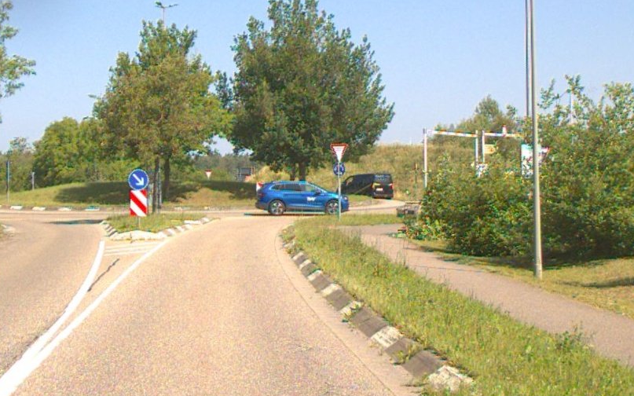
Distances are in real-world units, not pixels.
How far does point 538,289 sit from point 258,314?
7292 mm

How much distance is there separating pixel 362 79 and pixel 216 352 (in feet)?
191

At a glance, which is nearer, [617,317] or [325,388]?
[325,388]

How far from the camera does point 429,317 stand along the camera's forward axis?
13352 mm

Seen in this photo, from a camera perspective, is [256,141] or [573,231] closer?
[573,231]

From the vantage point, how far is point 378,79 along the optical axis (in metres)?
72.0

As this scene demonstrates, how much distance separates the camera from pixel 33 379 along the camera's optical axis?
9848 mm

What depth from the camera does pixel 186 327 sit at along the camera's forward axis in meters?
13.9

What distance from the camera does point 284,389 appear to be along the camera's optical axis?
9605 millimetres

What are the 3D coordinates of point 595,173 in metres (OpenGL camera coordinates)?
(5.87, 0.50, -27.25)

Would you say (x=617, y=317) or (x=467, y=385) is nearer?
(x=467, y=385)

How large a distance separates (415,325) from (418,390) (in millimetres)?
2883

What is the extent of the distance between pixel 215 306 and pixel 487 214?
63.6ft

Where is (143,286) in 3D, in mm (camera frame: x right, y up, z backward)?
(-2660, -1294, -19282)

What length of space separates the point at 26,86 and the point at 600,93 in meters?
22.7

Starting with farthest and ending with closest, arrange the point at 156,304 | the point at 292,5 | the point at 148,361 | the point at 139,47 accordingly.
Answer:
the point at 292,5 → the point at 139,47 → the point at 156,304 → the point at 148,361

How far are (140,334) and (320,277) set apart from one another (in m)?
8.32

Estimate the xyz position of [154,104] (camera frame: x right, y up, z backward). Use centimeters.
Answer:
(-654, 359, -5076)

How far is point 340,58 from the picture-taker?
229 feet

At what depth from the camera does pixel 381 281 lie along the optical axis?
1876cm

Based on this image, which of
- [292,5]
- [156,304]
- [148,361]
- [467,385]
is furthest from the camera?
[292,5]

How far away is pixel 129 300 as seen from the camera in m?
17.2

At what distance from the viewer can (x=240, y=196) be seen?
232 ft
